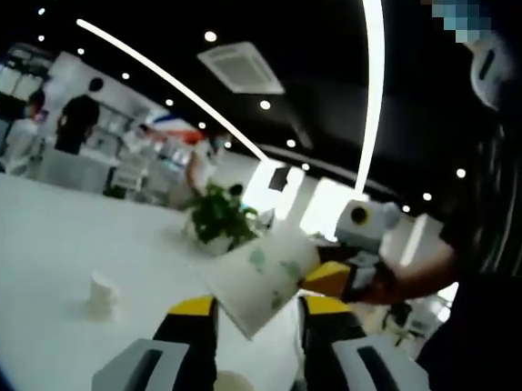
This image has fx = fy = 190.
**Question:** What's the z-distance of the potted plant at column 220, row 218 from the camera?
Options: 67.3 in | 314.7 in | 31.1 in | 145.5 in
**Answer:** 31.1 in

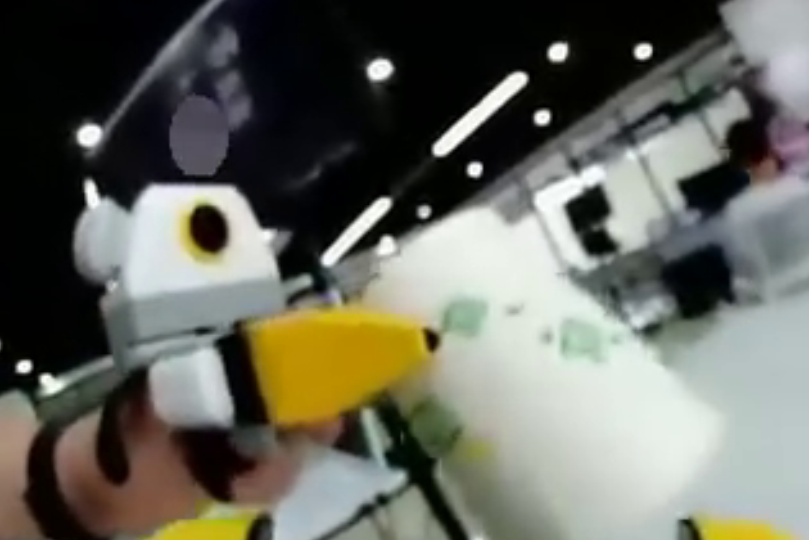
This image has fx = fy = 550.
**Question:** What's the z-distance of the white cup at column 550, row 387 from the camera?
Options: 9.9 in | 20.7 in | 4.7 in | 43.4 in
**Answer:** 4.7 in

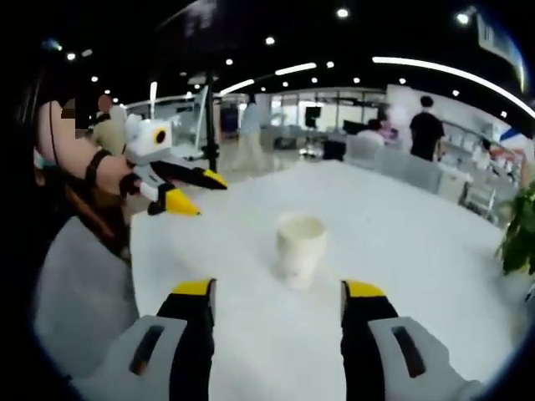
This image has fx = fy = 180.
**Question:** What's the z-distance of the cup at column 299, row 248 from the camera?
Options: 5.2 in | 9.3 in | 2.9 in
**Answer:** 9.3 in

